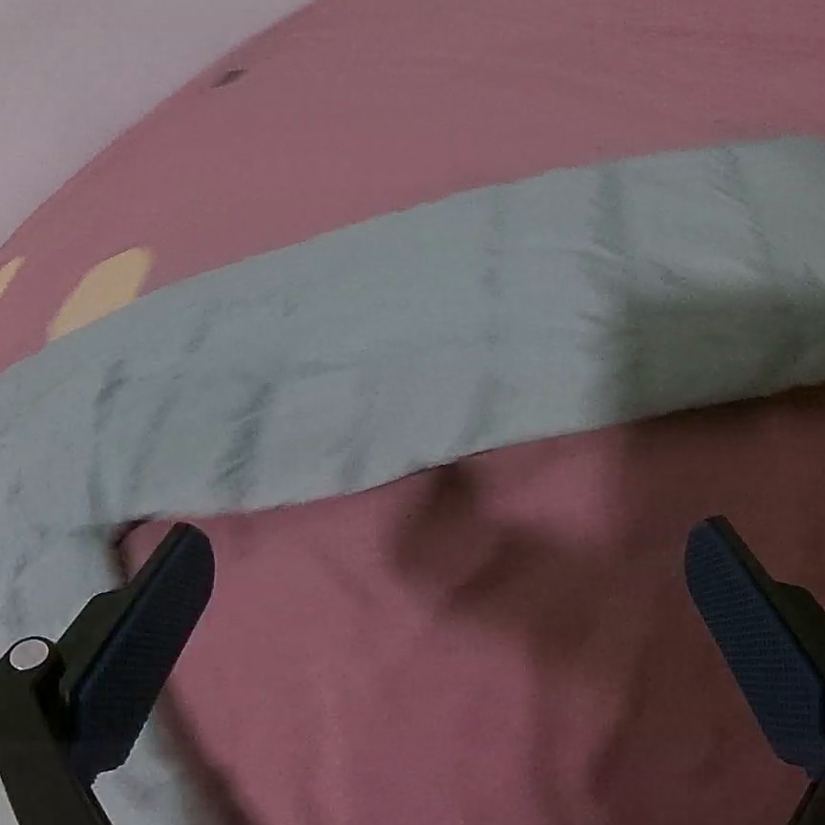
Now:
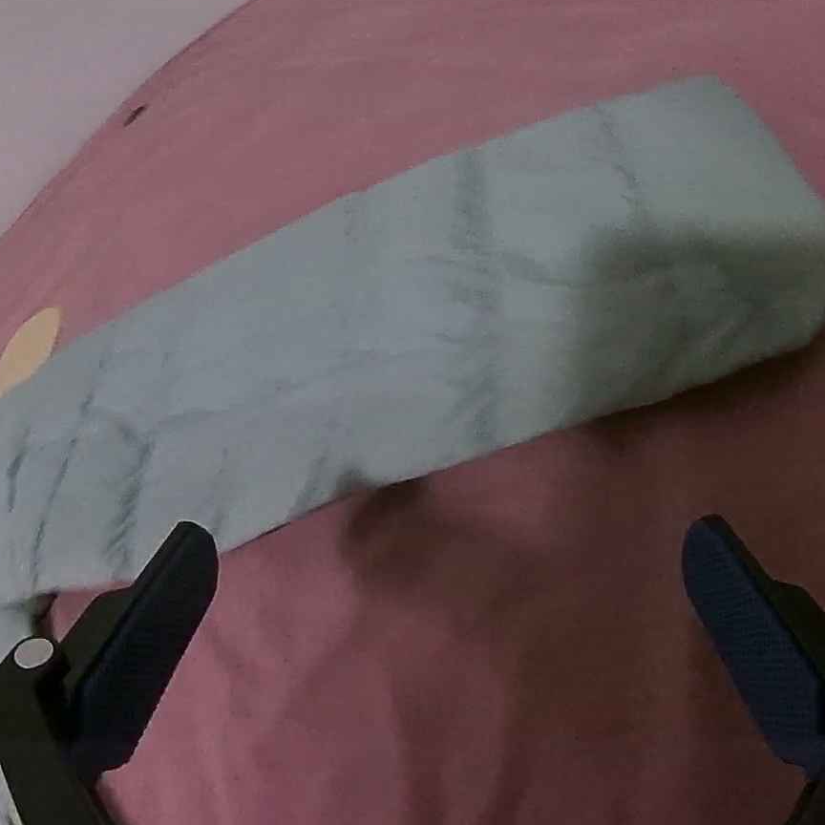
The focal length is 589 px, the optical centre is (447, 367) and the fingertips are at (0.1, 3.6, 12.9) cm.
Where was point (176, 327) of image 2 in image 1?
[297, 283]
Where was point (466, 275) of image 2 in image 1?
[610, 276]
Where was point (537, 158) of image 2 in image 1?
[673, 183]
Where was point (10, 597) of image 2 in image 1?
[84, 522]
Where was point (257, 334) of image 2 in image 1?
[389, 301]
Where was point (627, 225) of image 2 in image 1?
[751, 252]
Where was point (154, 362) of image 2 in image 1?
[264, 314]
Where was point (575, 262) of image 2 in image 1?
[707, 276]
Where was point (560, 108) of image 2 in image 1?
[686, 142]
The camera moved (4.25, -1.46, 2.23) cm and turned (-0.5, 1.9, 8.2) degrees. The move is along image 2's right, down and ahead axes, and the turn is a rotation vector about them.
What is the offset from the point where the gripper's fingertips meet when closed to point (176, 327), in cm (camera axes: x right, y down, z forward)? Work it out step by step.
Match in image 1: (297, 283)
Lens distortion: too large to triangulate
Depth ≈ 26.6 cm
Right of the camera ≈ -13.3 cm
Down from the camera ≈ -2.0 cm
From the fingertips = (right, down, depth) - fingertips = (-13.3, -2.0, 26.6) - (0.1, 3.6, 12.9) = (-13.4, -5.6, 13.7) cm
Between the fingers? no
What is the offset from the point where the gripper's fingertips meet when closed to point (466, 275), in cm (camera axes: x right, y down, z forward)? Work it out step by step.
Match in image 1: (610, 276)
Lens distortion: small
With the camera's turn undone = (610, 276) rotated by (0.5, -1.9, -8.2) degrees = (575, 251)
Disparity in x = 575 - 466 = 109 px
Pixels from centre = 575 - 447 = 128 px
Depth = (focal length * move right - pixels from centre * move ahead) / disparity = (589 * 4.25 - 128 * 2.23) / 109 = (2503.25 - 285.44) / 109 = 2217.81 / 109 = 20.3 cm
Right of the camera = (x - centre x) * depth / focal length = (466 - 447) * 20.3 / 589 = 0.7 cm
Down from the camera = (y - centre y) * depth / focal length = (275 - 367) * 20.3 / 589 = -3.2 cm
From the fingertips = (right, down, depth) - fingertips = (0.7, -3.2, 20.3) - (0.1, 3.6, 12.9) = (0.6, -6.8, 7.4) cm
Between the fingers? no
